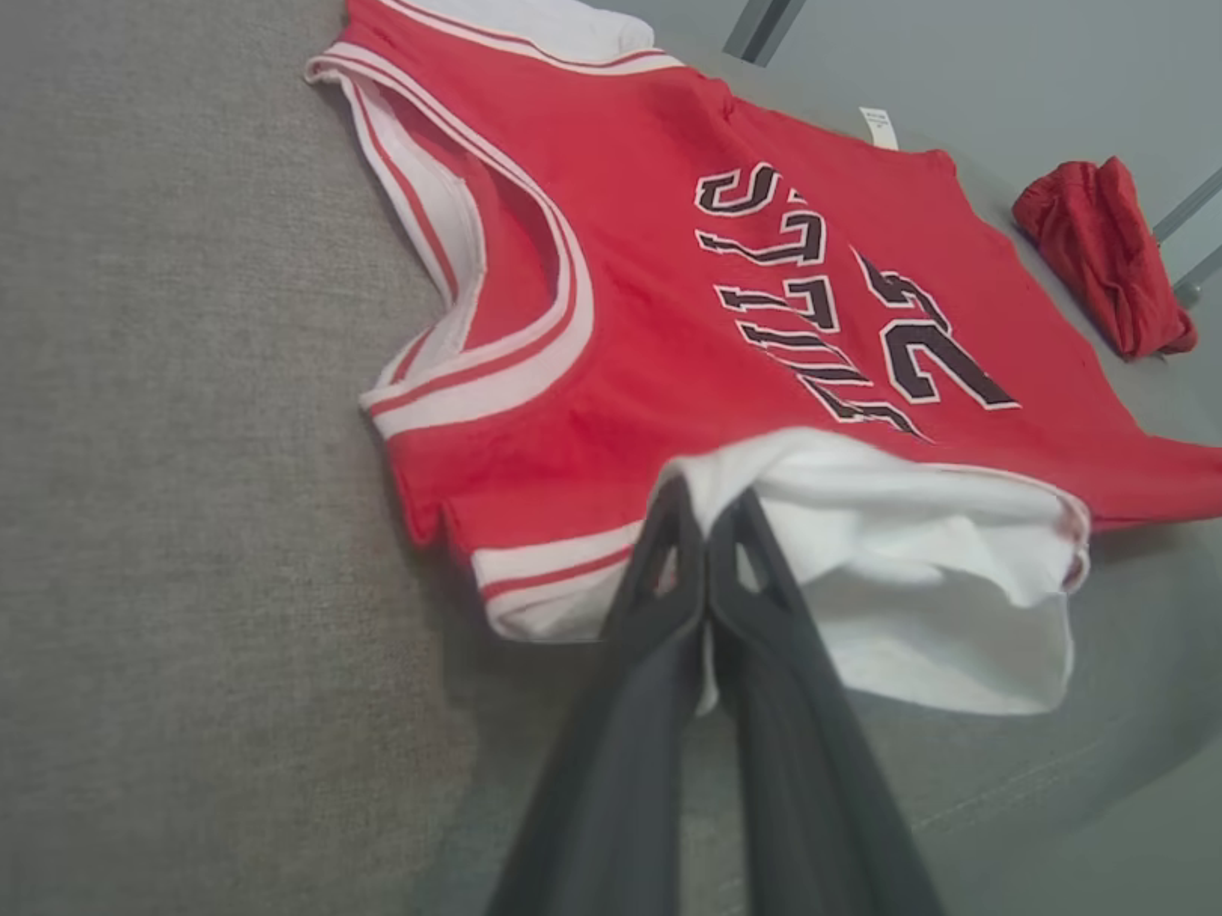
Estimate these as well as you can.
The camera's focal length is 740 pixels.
1. In the real world, how long is the red garment seen at x=1076, y=210?
about 14.9 cm
